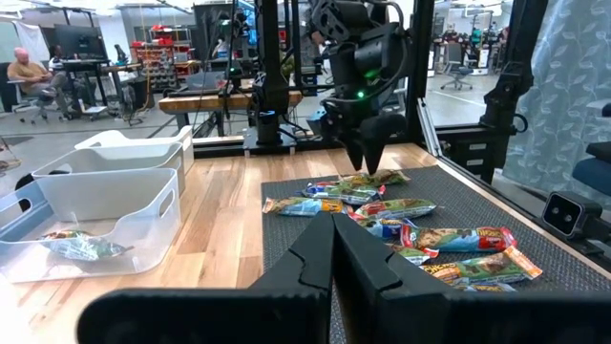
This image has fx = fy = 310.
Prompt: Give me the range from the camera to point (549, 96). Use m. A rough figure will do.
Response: about 2.27m

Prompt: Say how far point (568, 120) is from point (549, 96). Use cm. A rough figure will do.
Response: about 23cm

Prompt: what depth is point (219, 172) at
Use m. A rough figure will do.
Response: about 0.67m

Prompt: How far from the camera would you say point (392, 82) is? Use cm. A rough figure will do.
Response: about 43cm

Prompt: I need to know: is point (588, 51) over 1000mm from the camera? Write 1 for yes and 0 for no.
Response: 1

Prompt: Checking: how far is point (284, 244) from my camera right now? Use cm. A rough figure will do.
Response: about 41cm

